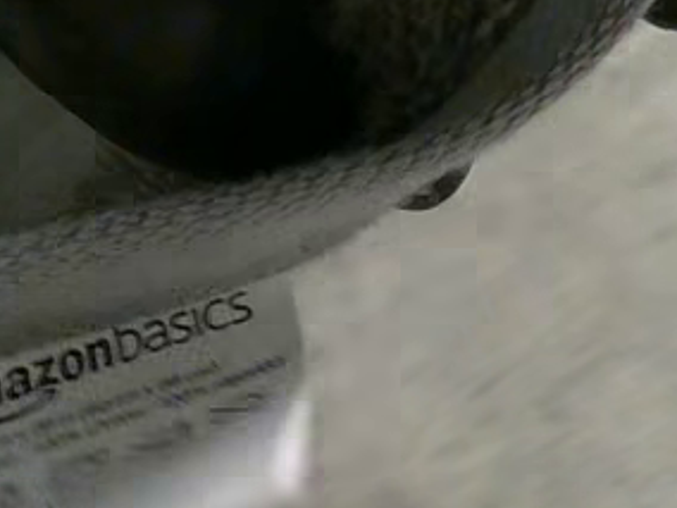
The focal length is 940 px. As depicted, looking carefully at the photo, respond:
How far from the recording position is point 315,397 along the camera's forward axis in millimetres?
590

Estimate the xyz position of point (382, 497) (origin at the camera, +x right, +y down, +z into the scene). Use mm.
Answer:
(27, 149, 572)

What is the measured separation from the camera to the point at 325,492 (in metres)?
0.570

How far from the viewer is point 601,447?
0.598m

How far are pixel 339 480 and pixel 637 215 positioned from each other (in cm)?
28.3

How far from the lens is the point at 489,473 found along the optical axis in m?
0.585

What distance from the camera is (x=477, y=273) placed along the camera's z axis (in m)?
0.631

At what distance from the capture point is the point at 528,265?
2.088 ft

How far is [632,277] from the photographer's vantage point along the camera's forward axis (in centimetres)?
64.2

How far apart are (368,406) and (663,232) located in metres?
0.249

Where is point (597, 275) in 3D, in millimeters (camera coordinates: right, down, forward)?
(179, 15, 640)

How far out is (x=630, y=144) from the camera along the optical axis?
0.679 metres
